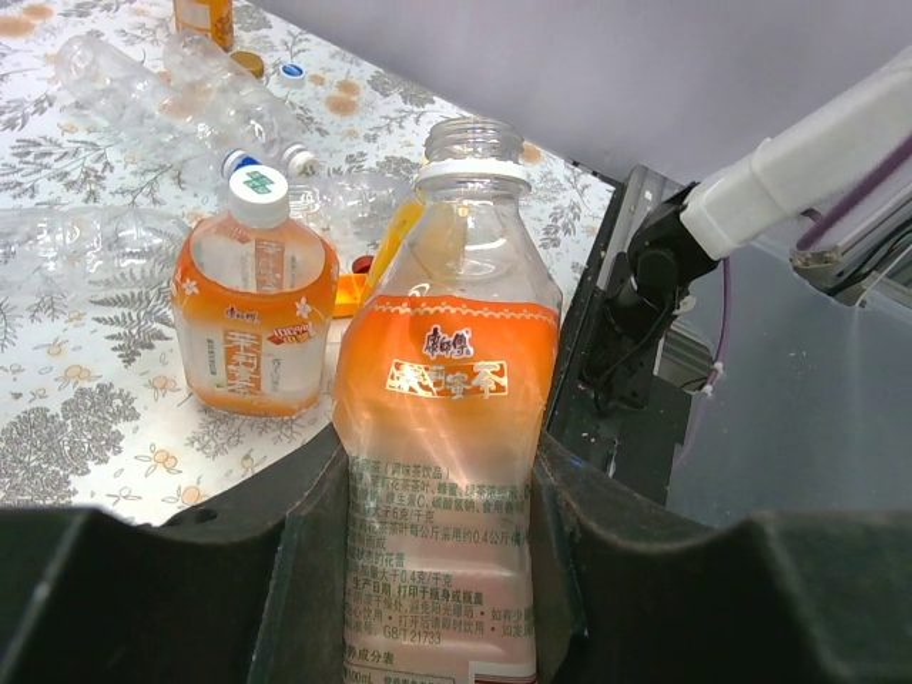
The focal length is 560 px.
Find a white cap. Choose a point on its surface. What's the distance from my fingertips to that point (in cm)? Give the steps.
Where the fingertips would meet: pixel (439, 414), depth ≈ 14.9 cm
White cap: pixel (258, 198), depth ≈ 28.1 cm
Ahead = object depth - fingertip depth = 28.1 - 14.9 = 13.2 cm
Right of the fingertips ≈ -9.2 cm
Down from the fingertips ≈ -9.3 cm
Total distance = √(ahead² + right² + down²) = √(13.2² + (-9.2)² + (-9.3)²) = 18.6 cm
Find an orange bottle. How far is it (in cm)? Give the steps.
Pixel: (254, 281)
Opposite edges: (175, 277), (334, 302)
Apparent span = √((334 - 175)² + (302 - 277)²) = 161 px
Real span ≈ 9.0 cm
Distance = focal length · real span / apparent span = 560 · 9.0 / 161 = 31.3 cm
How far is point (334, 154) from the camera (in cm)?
62.0
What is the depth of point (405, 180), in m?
0.63
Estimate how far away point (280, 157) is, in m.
0.55
